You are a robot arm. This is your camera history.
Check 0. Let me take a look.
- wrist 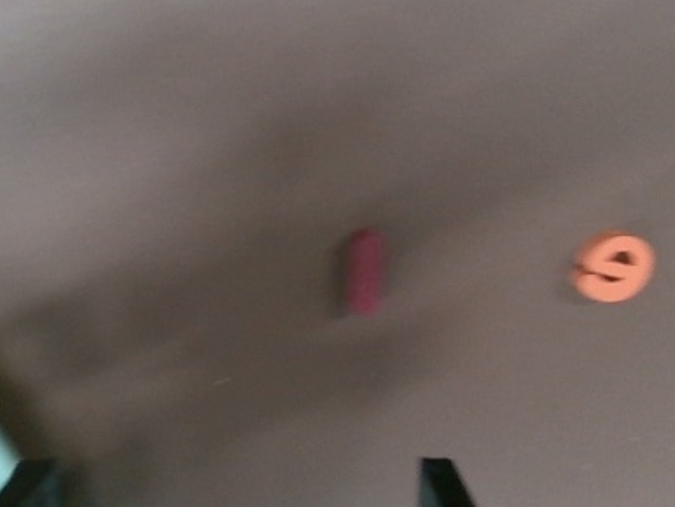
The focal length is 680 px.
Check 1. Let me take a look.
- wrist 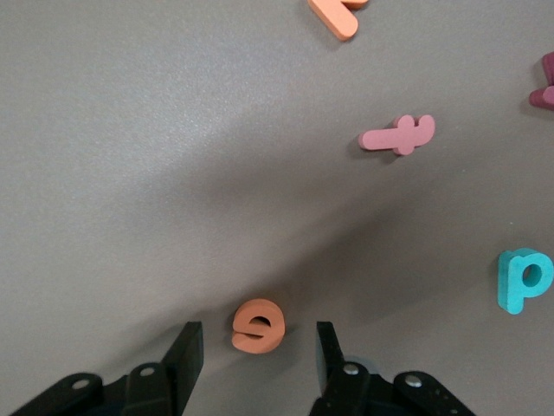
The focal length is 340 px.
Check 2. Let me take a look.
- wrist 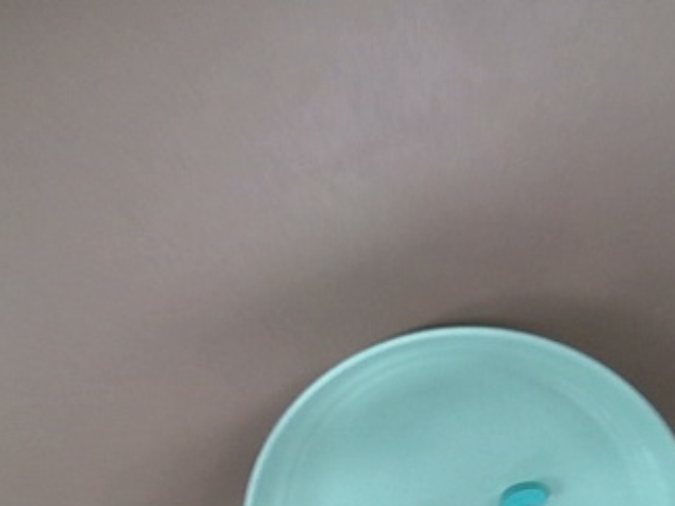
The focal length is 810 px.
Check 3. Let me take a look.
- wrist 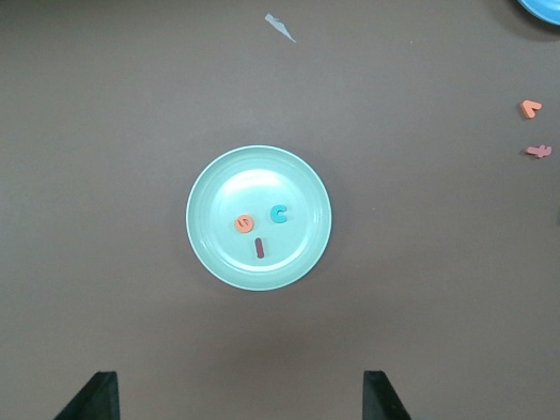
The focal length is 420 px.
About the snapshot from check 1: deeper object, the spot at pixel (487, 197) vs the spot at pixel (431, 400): the spot at pixel (487, 197)
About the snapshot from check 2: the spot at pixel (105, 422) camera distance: 380 mm
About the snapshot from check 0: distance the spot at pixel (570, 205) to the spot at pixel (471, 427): 91 mm
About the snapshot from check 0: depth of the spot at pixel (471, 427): 265 mm
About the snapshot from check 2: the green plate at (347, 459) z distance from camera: 362 mm
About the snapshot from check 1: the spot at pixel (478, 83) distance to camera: 153 mm
